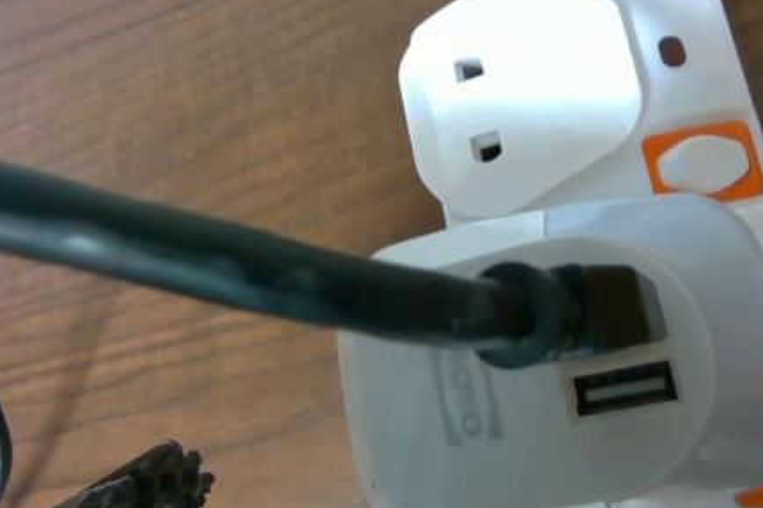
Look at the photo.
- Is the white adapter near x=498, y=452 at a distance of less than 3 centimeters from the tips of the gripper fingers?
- yes
